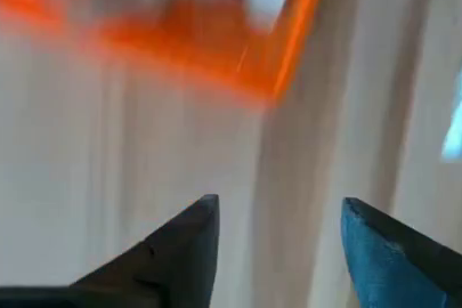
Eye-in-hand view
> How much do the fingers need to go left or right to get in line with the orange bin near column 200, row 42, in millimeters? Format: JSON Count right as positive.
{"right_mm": -36}
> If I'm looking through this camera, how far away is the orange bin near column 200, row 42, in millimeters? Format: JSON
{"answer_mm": 181}
